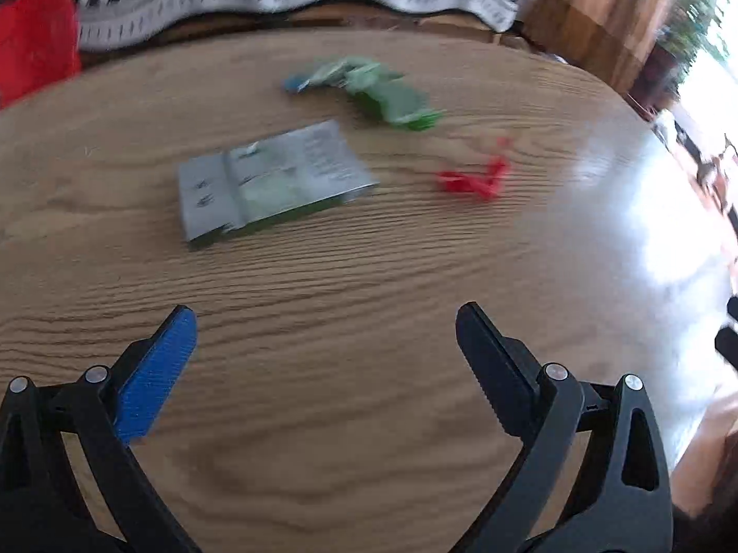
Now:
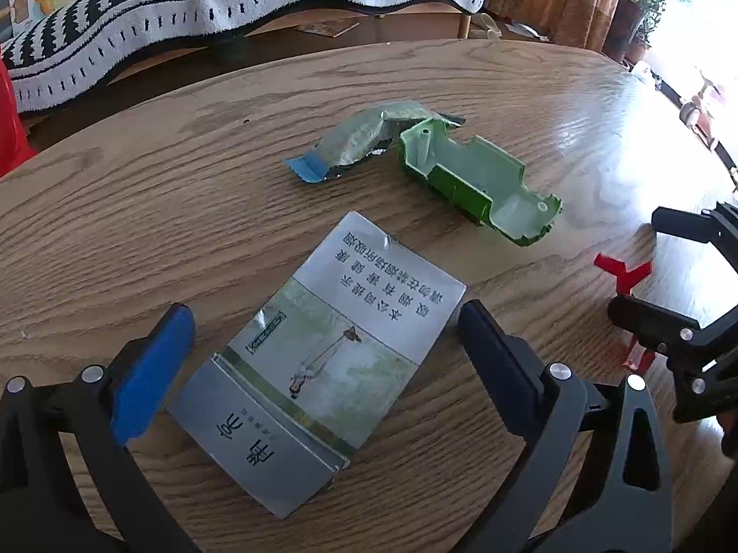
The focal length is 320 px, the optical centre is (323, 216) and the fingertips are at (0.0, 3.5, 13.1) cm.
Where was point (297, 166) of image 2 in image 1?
[288, 83]
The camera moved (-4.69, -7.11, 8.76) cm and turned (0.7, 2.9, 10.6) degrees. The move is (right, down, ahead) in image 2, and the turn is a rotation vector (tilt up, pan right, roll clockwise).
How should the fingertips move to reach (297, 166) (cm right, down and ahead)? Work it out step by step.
Match in image 1: (288, 83)
Lens distortion: too large to triangulate
Depth by eye: about 15.0 cm
Right of the camera = (x - centre x) * depth / focal length = (297 - 323) * 15.0 / 320 = -1.2 cm
Down from the camera = (y - centre y) * depth / focal length = (166 - 216) * 15.0 / 320 = -2.3 cm
Offset = (right, down, depth) - fingertips = (-1.2, -2.3, 15.0) - (0.0, 3.5, 13.1) = (-1.2, -5.8, 1.9) cm
Between the fingers? no
